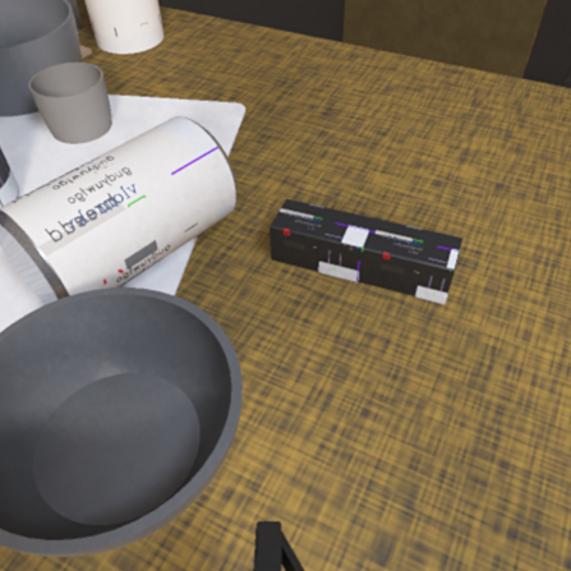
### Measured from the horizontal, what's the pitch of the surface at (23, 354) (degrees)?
70 deg

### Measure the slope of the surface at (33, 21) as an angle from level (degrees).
83 deg

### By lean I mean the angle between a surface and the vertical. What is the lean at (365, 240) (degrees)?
89 deg

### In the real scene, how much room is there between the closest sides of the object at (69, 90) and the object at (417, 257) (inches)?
7.0 inches

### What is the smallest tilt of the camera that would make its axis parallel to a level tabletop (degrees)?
47 deg

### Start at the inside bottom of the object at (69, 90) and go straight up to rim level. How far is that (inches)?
1.4 inches

